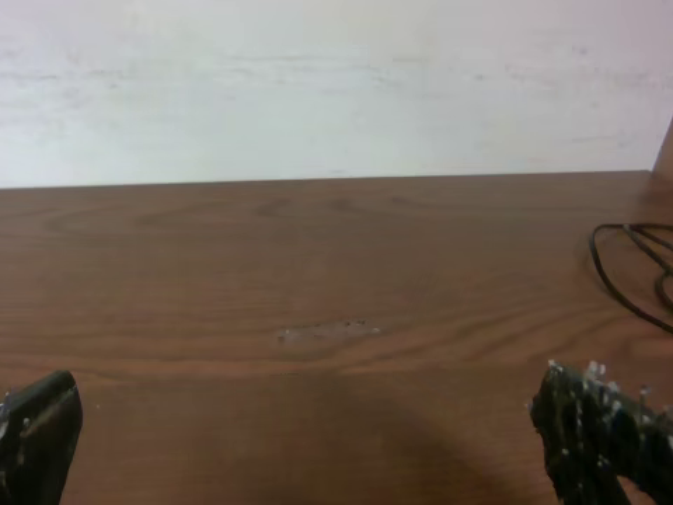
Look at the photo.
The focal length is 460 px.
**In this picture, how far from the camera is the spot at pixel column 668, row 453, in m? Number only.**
0.066

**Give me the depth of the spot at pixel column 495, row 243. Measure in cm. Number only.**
49.3

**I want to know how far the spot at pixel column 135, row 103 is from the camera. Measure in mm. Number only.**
537

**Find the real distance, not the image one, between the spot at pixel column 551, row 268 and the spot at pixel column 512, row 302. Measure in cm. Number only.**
7.9

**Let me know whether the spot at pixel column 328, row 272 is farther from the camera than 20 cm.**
Yes.

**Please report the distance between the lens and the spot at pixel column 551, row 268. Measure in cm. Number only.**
45.4

